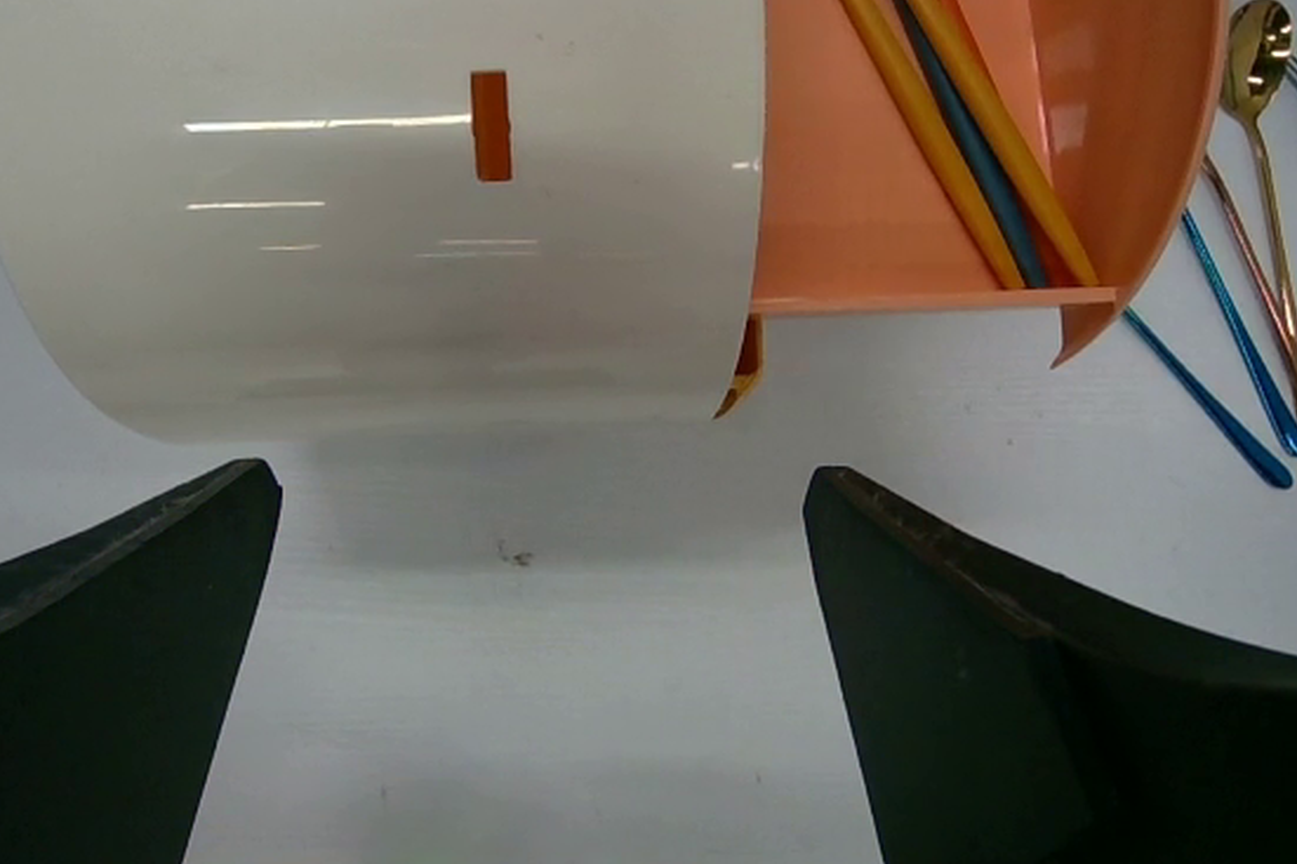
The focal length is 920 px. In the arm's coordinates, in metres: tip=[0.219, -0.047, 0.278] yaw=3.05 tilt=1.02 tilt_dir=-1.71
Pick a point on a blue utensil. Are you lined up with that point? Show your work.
Blue utensil: at (1293, 439)
Spot straight below the gripper: (520, 495)
Error right in the picture ≈ 0.366 m
Error up in the picture ≈ 0.026 m
Picture right, in the arm's axes = (cos(yaw), sin(yaw)) = (cos(3.05), sin(3.05)) = (-0.996, 0.091)
Picture up, in the arm's axes = (-sin(yaw), cos(yaw)) = (-0.091, -0.996)
Move = error right × picture right + error up × picture up = 0.366 × (-0.996, 0.091) + 0.026 × (-0.091, -0.996) = (-0.367, 0.007) m
Goal = tip + move = (0.219, -0.047) + (-0.367, 0.007) = (-0.148, -0.040) m
Distance to move = √((-0.367)² + 0.007²) = 0.367 m
Lined up (within 0.02 m)? 0.367 ≥ 0.02, so no
